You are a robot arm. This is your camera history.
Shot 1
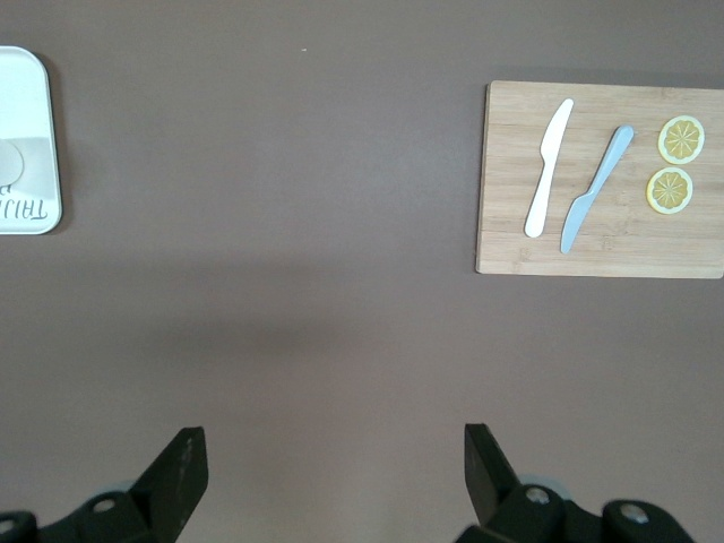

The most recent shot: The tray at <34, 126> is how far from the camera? 20.9 in
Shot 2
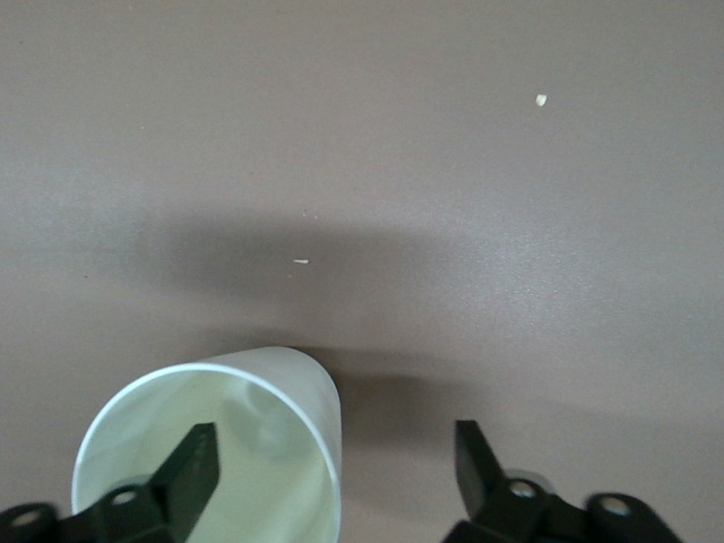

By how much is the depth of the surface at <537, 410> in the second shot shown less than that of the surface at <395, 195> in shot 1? 14.5 in
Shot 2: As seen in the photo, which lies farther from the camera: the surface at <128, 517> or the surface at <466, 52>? The surface at <466, 52>
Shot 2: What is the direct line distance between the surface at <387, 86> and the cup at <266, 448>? 6.8 in
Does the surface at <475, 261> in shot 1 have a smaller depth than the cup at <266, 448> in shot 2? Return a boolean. False
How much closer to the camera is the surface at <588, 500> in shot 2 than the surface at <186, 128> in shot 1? 17.3 in
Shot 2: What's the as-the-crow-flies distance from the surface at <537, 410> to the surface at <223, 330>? 5.7 in
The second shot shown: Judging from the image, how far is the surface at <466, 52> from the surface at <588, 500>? 6.9 in
